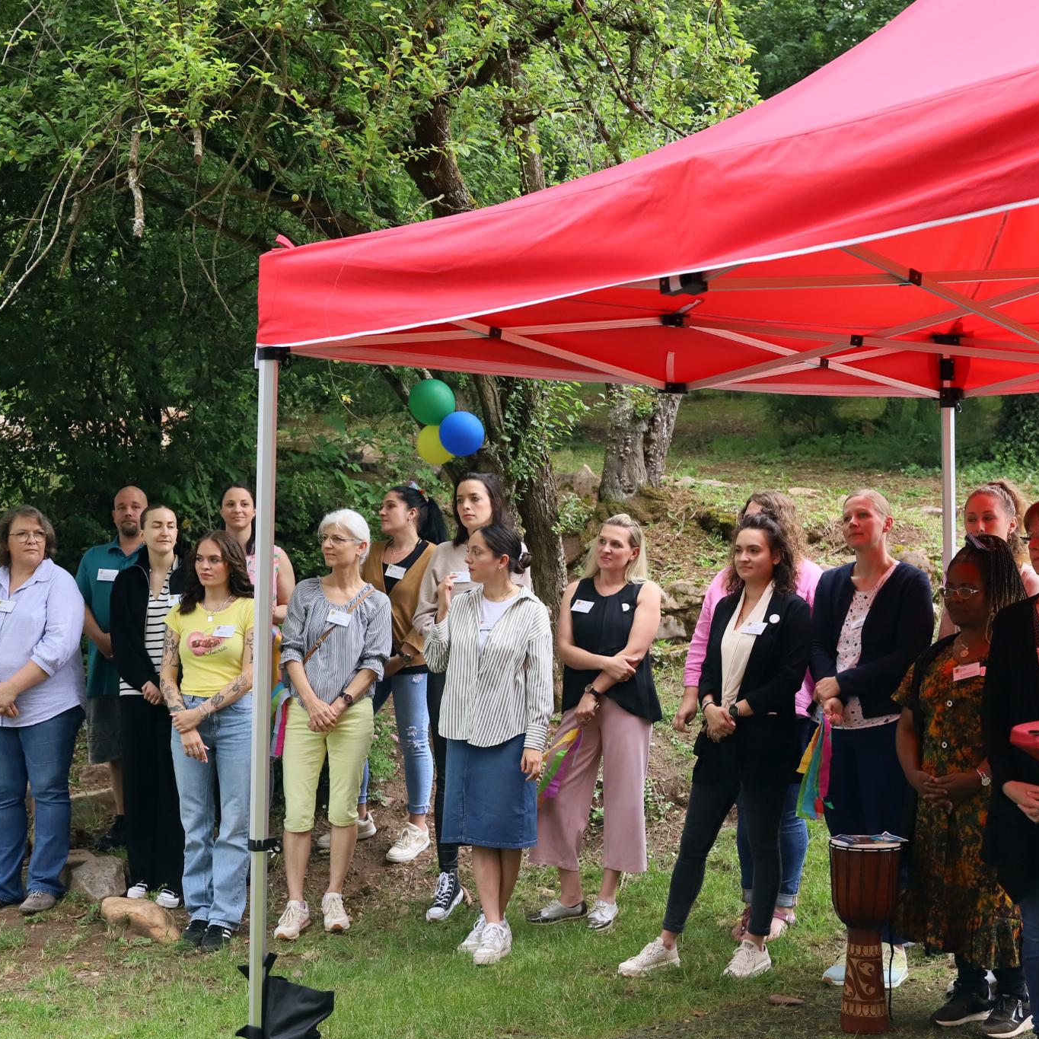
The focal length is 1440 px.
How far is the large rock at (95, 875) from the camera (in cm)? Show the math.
Opposite edges: (71, 878), (126, 878)
Actual size ≈ 26.3 cm
Size in pixels = 126 - 71 = 55 px
Depth = focal length * actual size / size in pixels = 1440 * 26.3 / 55 = 688.6 cm
